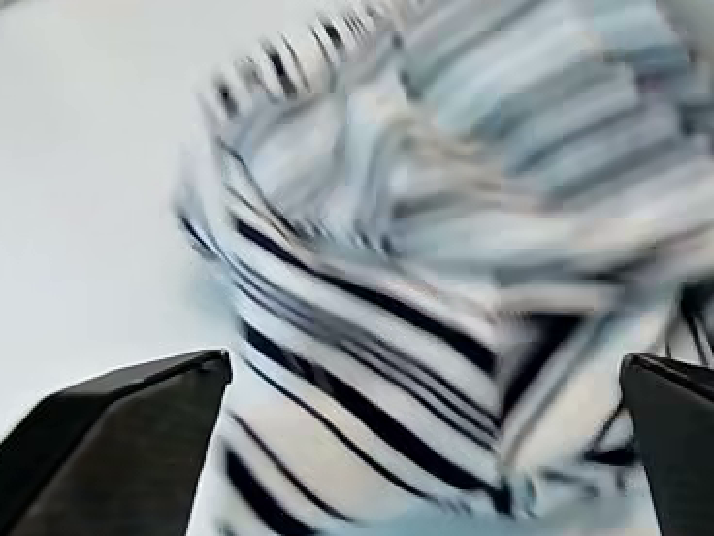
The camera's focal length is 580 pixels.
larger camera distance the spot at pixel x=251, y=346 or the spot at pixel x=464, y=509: the spot at pixel x=251, y=346
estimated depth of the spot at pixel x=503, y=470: 4 inches
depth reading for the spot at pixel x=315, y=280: 5 inches
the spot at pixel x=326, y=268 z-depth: 5 inches
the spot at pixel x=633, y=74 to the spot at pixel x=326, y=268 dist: 3 inches
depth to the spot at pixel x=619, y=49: 5 inches
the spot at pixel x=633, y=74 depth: 5 inches
